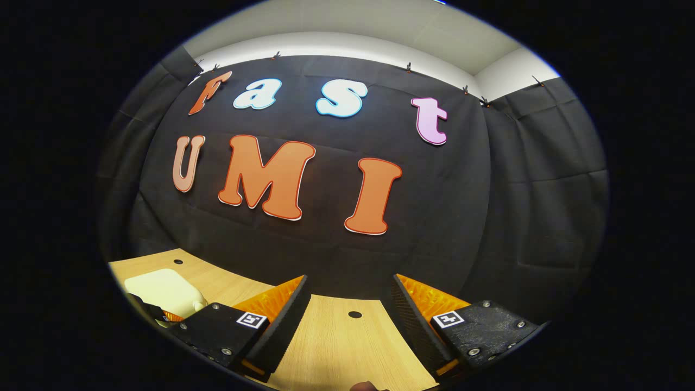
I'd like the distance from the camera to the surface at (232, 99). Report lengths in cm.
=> 57.2 cm
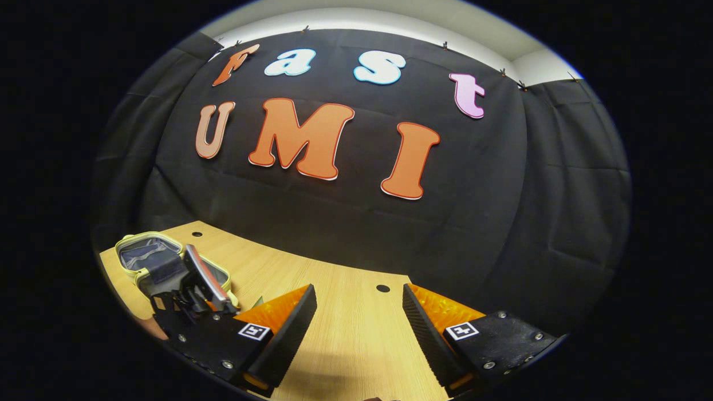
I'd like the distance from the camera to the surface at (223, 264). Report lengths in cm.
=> 48.7 cm
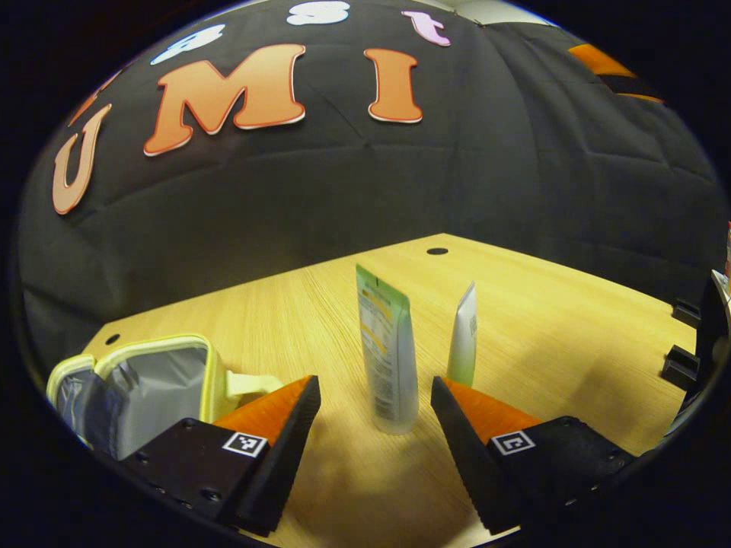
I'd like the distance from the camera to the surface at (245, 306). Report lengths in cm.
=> 43.9 cm
